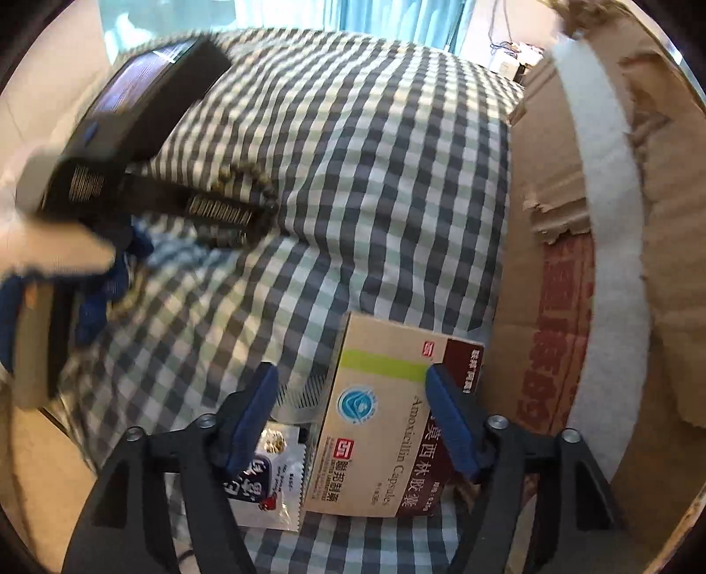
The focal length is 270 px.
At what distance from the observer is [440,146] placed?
0.160 metres

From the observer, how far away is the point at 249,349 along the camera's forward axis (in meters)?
0.152

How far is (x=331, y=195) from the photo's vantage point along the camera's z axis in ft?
0.531

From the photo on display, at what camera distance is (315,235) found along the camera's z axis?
0.167 meters

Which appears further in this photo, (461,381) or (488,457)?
(461,381)

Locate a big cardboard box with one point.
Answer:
[617,221]

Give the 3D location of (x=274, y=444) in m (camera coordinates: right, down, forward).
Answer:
(-0.043, 0.082, 0.132)

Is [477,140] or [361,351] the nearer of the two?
[361,351]

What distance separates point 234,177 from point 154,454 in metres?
0.199

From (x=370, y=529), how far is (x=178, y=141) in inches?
13.59

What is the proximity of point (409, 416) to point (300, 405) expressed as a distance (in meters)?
0.063

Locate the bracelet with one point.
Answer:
[247,177]

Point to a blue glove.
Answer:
(53, 247)

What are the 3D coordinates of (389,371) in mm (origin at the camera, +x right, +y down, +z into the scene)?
(16, 32, 113)

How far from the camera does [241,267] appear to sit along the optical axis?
0.172 metres

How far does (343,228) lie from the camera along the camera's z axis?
0.160 m

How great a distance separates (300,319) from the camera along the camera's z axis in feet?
0.502

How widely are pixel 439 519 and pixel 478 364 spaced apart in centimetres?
11.5

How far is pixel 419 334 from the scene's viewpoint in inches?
4.53

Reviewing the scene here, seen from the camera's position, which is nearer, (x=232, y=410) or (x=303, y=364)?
(x=232, y=410)
